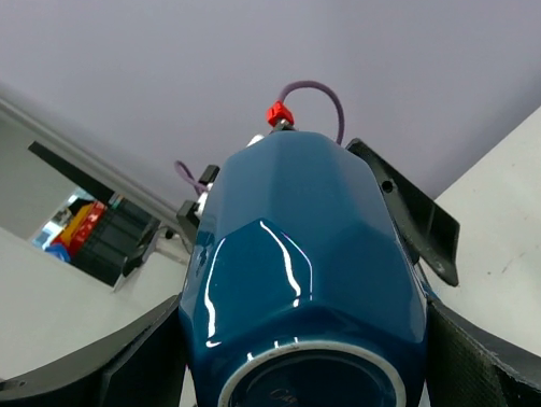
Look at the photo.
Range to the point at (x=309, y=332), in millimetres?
89 mm.
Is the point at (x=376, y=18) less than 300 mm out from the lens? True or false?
False.
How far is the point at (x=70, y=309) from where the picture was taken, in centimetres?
283.9 cm.
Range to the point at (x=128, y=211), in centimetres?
343.6 cm.
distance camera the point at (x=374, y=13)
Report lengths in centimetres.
72.0 cm.
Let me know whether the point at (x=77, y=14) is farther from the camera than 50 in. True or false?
False.
